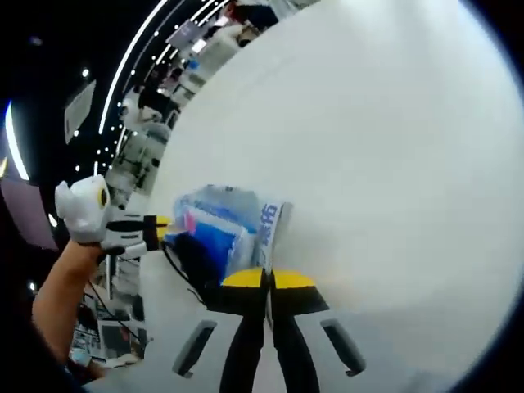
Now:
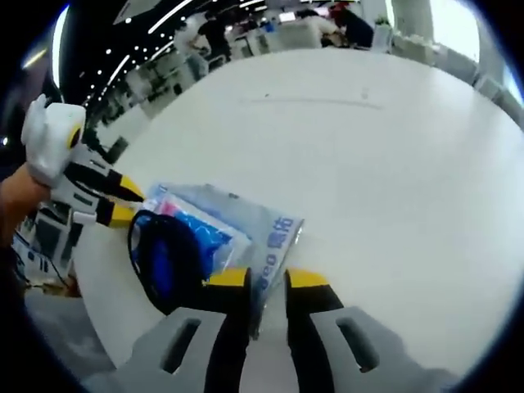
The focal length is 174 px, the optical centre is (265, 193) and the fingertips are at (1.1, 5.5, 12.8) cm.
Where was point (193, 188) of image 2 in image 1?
[203, 191]
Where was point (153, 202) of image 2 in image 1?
[178, 218]
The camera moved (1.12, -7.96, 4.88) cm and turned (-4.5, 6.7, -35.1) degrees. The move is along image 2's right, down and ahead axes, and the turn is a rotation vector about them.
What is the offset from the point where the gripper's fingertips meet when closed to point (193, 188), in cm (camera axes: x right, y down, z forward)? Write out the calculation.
In image 1: (203, 191)
Lens distortion: small
Corrected for the turn = (203, 191) rotated by (4.5, -6.7, 35.1) degrees = (197, 134)
Parallax in y = 134 - 188 = -54 px
Pixels from centre = 134 - 193 = -59 px
Depth = (focal length * move down - pixels from centre * move ahead) / parallax = (174 * (-7.96) - (-59) * 4.88) / (-54) = (-1385.04 - (-287.92)) / (-54) = -1097.12 / (-54) = 20.3 cm
Right of the camera ≈ -8.9 cm
Down from the camera ≈ -0.6 cm
From the fingertips = (right, down, depth) - fingertips = (-8.9, -0.6, 20.3) - (1.1, 5.5, 12.8) = (-10.0, -6.1, 7.5) cm
Would closing now pinch that exact spot? no
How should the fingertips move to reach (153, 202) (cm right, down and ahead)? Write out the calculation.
In image 1: (178, 218)
Lens distortion: large, but it mostly cancels out here
Corrected for the turn = (178, 218) rotated by (4.5, -6.7, 35.1) degrees = (157, 141)
Parallax in y = 141 - 202 = -61 px
Pixels from centre = 141 - 193 = -52 px
Depth = (focal length * move down - pixels from centre * move ahead) / parallax = (174 * (-7.96) - (-52) * 4.88) / (-61) = (-1385.04 - (-253.76)) / (-61) = -1131.28 / (-61) = 18.5 cm
Right of the camera ≈ -13.9 cm
Down from the camera ≈ 1.2 cm
From the fingertips = (right, down, depth) - fingertips = (-13.9, 1.2, 18.5) - (1.1, 5.5, 12.8) = (-15.0, -4.3, 5.7) cm
Would closing now pinch that exact spot? no
